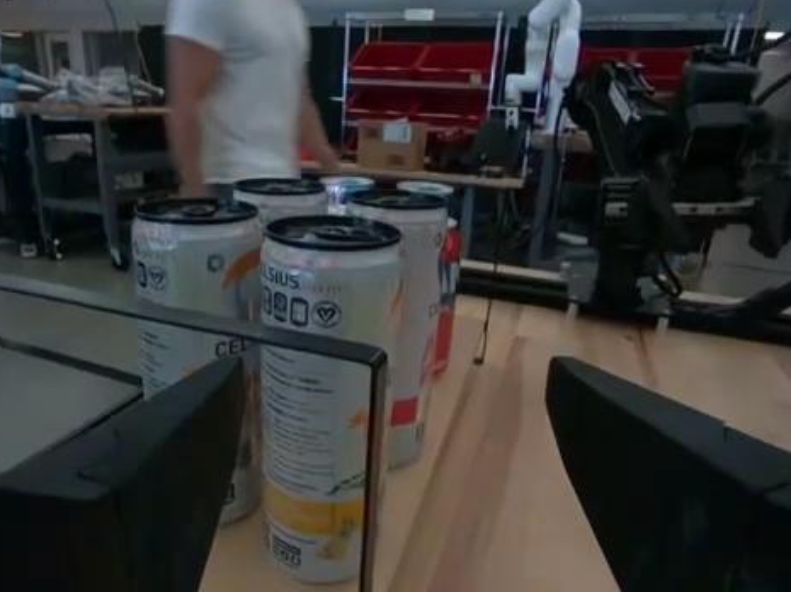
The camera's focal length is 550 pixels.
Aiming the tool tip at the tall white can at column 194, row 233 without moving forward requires 0.077 m left and 0.001 m up.
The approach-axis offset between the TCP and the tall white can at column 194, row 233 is 0.122 m.
